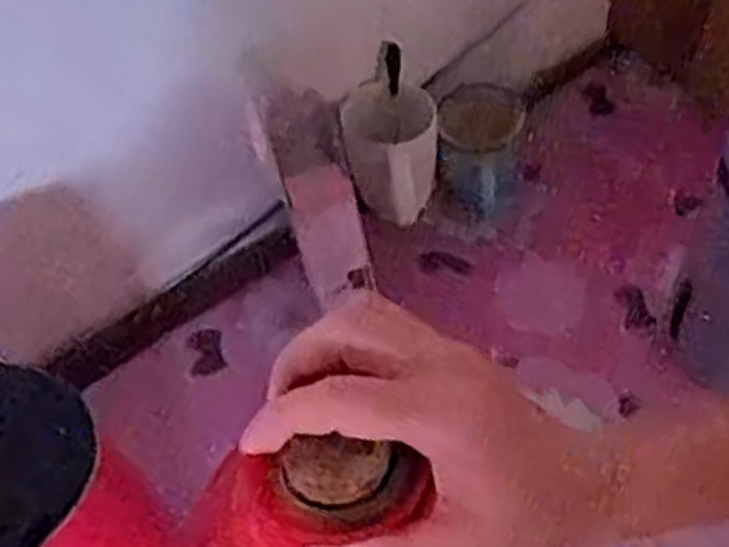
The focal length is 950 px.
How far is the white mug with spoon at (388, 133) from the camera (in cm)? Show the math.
Edge pixels: (391, 40), (389, 222)
Physical size across the line of sight: about 16.3 cm
Size in the image = sqrt((391 - 389)^2 + (222 - 40)^2) = 182 px
Depth = focal length * physical size / size in the image = 950 * 16.3 / 182 = 85.1 cm
